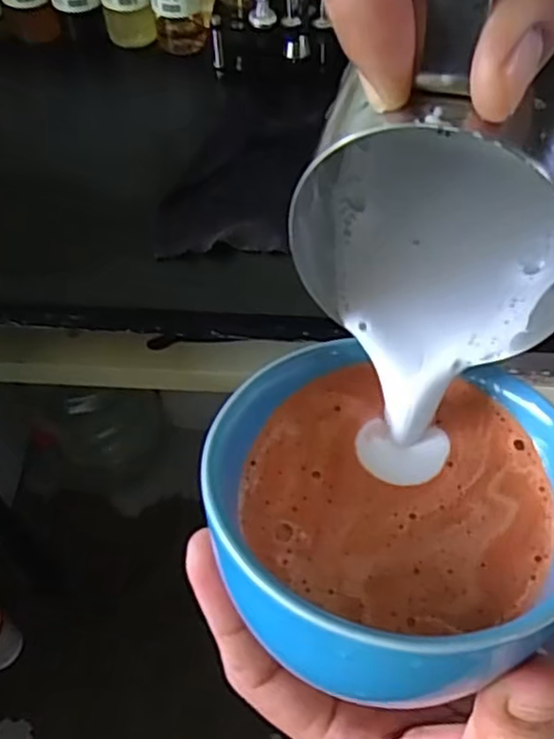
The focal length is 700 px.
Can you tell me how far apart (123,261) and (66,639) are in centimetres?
98.3

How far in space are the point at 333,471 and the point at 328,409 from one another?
0.065 feet

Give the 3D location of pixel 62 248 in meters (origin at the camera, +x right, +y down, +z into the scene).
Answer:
(-0.221, -0.124, 0.749)

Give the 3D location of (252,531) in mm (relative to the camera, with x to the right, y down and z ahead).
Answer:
(-6, 40, 171)

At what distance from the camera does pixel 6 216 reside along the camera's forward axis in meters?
0.77

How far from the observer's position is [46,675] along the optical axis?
1377mm

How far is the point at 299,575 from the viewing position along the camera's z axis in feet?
0.54

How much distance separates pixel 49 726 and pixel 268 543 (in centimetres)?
138.3

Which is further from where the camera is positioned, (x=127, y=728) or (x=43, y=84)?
(x=127, y=728)

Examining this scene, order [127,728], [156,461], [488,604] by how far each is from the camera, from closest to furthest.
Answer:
[488,604] < [127,728] < [156,461]

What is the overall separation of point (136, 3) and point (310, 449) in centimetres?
89.2

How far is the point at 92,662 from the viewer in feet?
4.63

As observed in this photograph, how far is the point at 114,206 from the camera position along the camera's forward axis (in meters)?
0.81

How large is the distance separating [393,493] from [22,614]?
1424 millimetres

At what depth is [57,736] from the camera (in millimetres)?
1319

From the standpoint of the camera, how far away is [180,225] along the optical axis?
0.75m

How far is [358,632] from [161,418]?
4.619ft

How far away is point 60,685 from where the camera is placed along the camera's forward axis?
4.497ft

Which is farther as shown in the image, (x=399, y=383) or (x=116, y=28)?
(x=116, y=28)

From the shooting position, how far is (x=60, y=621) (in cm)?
143.5

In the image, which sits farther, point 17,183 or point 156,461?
point 156,461

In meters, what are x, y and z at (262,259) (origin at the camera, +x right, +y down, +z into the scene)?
(-0.013, -0.113, 0.734)

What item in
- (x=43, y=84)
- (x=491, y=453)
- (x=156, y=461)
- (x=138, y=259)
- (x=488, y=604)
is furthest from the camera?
(x=156, y=461)
